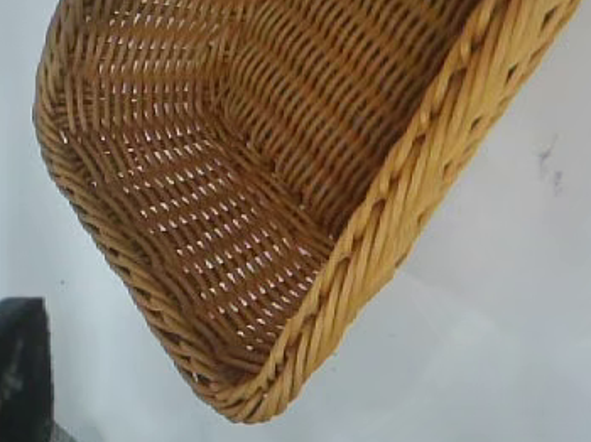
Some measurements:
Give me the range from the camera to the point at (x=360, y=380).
Around 38.0 cm.
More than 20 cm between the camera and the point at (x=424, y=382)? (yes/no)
Yes.
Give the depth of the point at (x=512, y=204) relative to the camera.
Around 31.2 cm.
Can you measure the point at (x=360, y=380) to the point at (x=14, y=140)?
Around 30.9 cm.
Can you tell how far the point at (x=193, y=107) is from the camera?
Around 40.1 cm.
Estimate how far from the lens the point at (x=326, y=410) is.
Around 39.8 cm.
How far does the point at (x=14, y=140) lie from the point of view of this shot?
Around 57.1 cm.
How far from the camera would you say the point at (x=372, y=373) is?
Around 37.4 cm.
